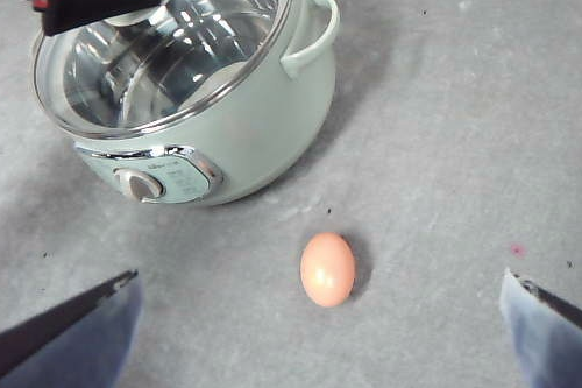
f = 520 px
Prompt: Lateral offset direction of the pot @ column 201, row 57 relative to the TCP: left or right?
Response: Left, as far as I can tell.

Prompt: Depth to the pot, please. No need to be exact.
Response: Looks like 530mm.

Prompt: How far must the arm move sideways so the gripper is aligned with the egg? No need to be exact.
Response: About 4mm to the left, I think.

